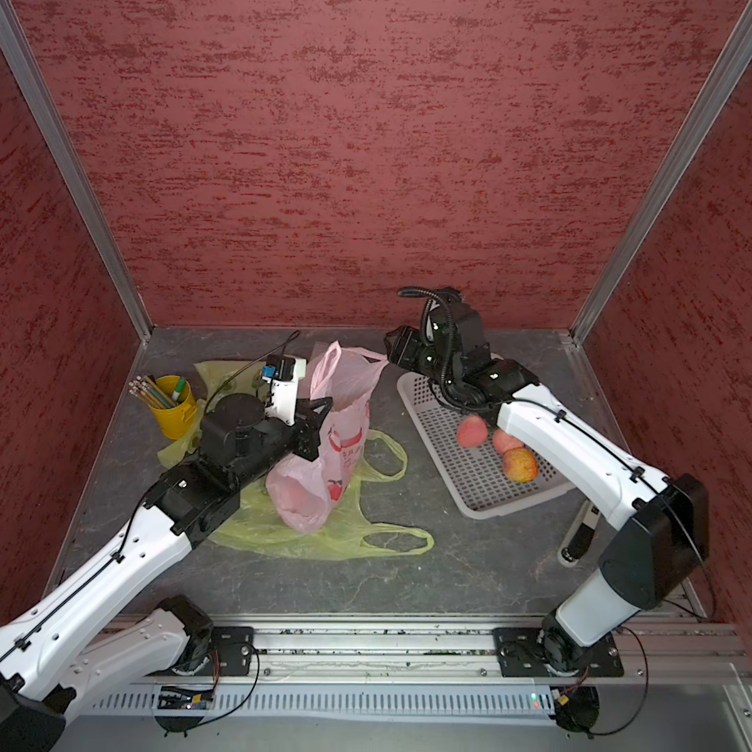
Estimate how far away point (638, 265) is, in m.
1.04
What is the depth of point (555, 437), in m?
0.52
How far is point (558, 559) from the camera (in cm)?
85.6
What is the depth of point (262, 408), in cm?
52.9
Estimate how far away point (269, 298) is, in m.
1.18
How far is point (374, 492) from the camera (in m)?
0.94
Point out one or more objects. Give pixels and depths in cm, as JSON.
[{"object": "yellow pencil cup", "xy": [177, 420], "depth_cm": 95.5}]
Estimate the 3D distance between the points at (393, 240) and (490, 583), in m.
0.74
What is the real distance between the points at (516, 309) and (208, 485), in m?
0.96
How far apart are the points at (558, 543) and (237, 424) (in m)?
0.70
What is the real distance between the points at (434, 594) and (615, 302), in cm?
82.8
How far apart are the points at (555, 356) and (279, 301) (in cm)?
73.9
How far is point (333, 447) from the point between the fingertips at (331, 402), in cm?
8.2
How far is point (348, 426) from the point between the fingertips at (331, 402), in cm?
8.8
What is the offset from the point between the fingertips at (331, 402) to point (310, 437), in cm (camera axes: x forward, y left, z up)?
-9.7, 2.5, -4.1
